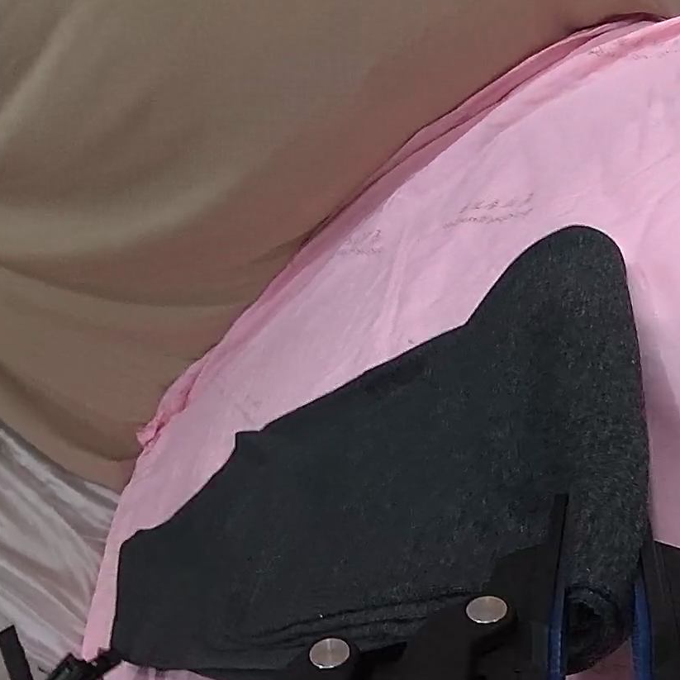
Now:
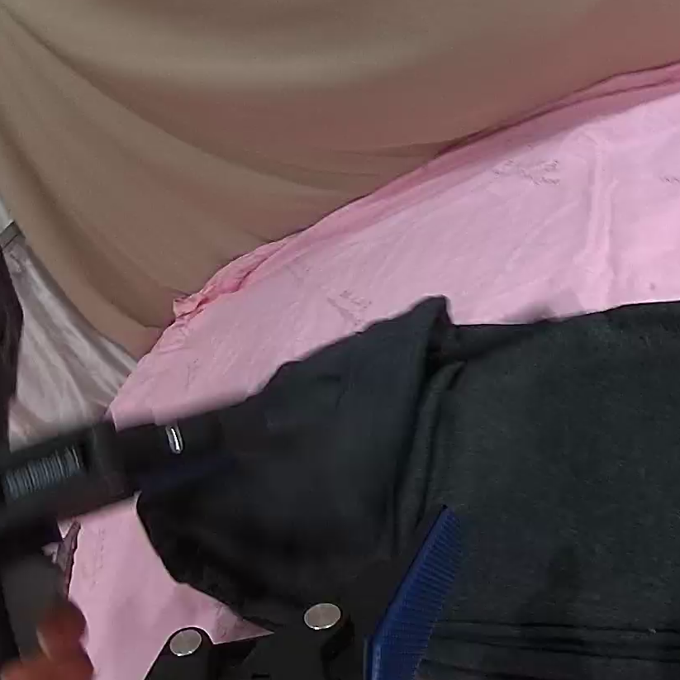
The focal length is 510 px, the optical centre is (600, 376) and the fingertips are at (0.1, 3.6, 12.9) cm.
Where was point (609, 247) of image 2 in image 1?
[396, 310]
